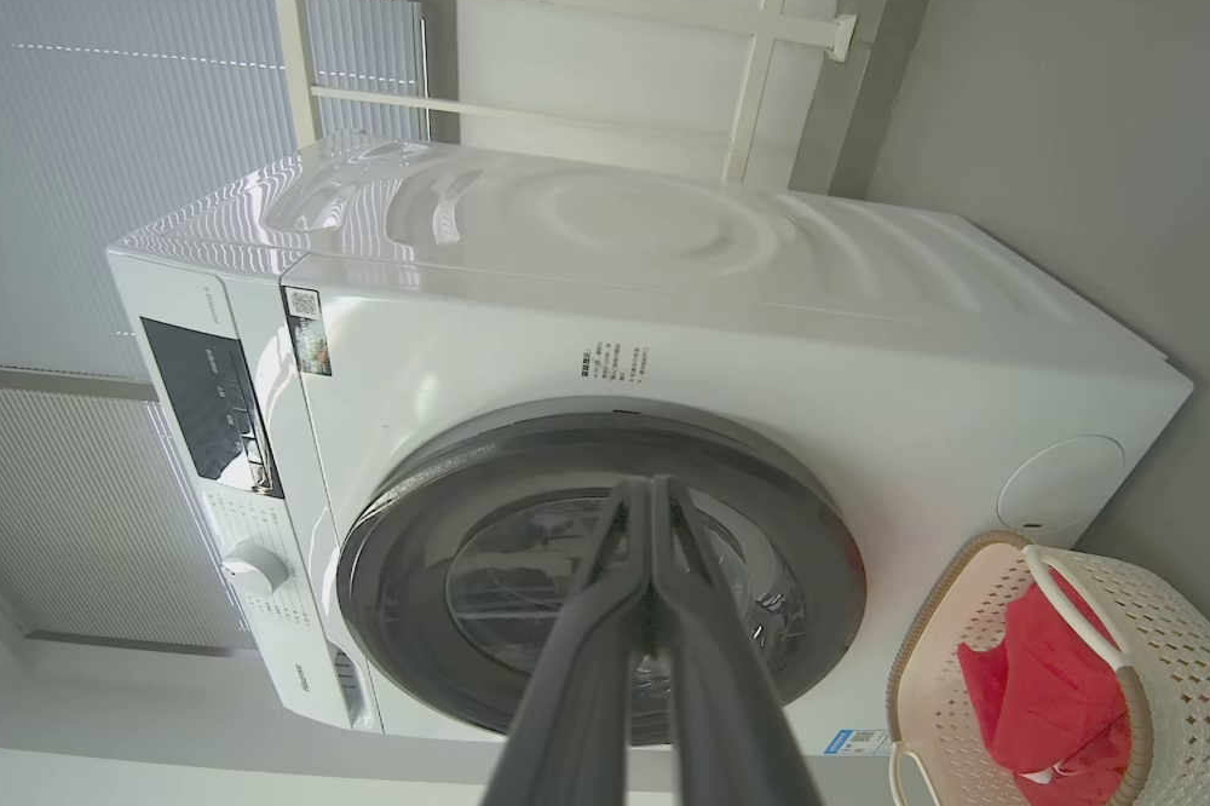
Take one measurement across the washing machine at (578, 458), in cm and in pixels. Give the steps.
True span ≈ 77.0 cm
Edges: (164, 407), (1088, 523)
Span in pixels = sqrt((1088 - 164)^2 + (523 - 407)^2) = 931 px
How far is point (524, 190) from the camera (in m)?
0.627
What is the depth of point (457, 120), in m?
1.169
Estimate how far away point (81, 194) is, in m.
1.231
